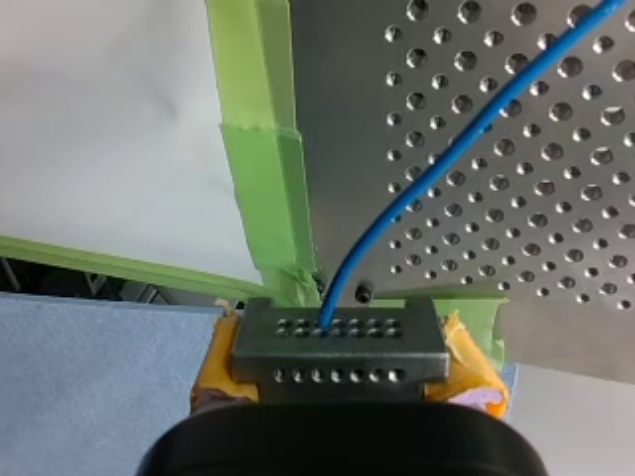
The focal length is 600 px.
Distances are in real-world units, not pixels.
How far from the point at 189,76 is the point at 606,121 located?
19.5 centimetres

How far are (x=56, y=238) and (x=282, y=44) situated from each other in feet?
0.876

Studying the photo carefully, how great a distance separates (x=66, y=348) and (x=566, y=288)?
1.201ft

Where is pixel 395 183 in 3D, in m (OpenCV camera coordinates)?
(0.041, -0.028, 0.311)

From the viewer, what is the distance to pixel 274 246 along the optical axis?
371 mm

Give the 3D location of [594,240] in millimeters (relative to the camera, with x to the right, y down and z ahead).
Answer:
(136, 2, 293)

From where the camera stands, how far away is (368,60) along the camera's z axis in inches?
10.44

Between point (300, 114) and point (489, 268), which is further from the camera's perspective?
point (489, 268)

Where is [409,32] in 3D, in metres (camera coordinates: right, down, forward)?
(0.038, -0.085, 0.250)

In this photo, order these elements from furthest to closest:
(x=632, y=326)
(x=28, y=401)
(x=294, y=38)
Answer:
1. (x=28, y=401)
2. (x=632, y=326)
3. (x=294, y=38)

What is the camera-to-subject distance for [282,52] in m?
0.276

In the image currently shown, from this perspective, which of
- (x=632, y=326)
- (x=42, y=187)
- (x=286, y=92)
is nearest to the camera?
(x=286, y=92)

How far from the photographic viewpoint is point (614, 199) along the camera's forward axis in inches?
10.80

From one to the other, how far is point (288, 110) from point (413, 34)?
74mm

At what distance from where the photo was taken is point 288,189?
13.14 inches

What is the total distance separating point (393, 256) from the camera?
1.130ft

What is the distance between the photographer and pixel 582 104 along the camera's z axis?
249 millimetres

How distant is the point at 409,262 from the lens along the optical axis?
0.345m

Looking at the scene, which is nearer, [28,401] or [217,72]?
[217,72]

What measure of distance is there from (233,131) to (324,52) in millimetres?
73

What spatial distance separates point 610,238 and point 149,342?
32.2 cm

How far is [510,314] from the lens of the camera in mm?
347

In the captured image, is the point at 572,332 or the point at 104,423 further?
the point at 104,423
